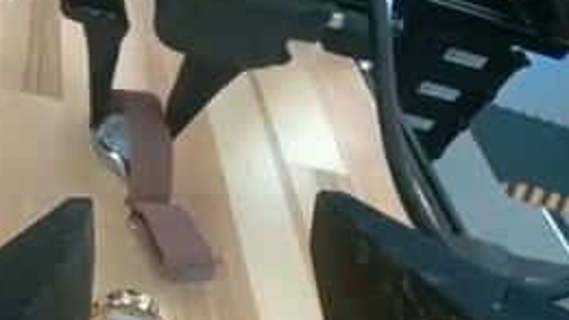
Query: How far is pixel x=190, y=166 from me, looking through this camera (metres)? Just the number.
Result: 0.379
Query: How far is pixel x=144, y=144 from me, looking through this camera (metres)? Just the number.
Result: 0.333
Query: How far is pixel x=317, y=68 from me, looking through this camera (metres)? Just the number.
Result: 0.519
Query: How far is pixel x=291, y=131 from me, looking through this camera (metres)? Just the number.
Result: 0.446
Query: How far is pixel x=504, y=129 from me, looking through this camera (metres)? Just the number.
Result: 2.518
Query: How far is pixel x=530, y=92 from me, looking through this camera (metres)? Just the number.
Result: 2.827
